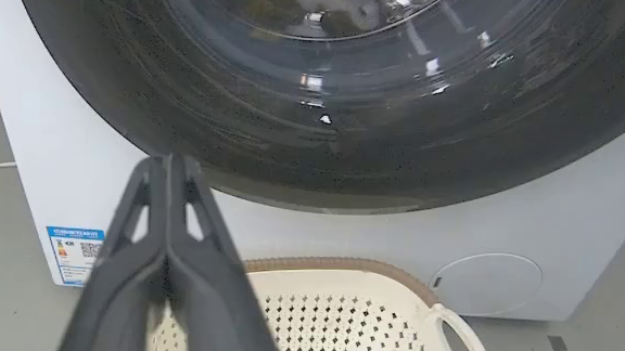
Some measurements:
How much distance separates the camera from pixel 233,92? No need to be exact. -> 437 mm
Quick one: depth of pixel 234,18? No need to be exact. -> 431 mm
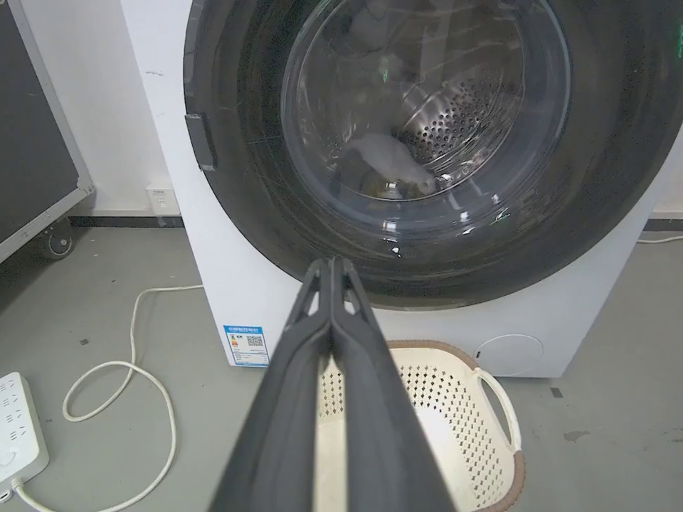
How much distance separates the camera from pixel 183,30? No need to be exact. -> 335 mm
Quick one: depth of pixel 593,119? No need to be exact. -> 334 mm
